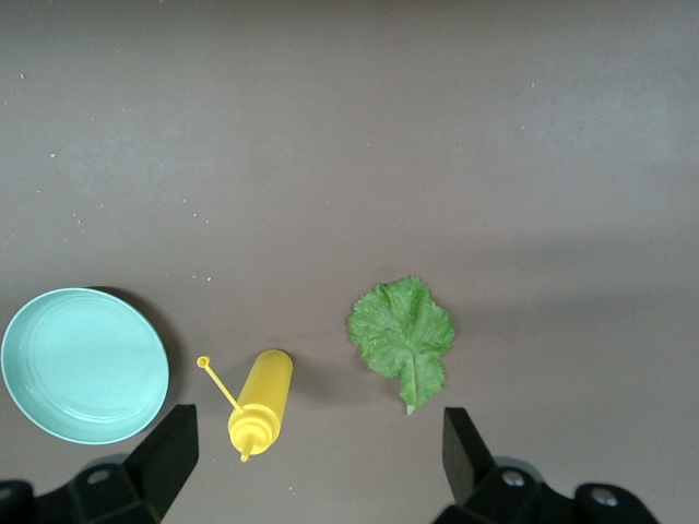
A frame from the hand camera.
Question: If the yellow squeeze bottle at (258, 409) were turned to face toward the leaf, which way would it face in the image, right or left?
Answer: Right

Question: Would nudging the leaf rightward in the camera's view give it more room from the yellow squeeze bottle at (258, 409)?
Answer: Yes

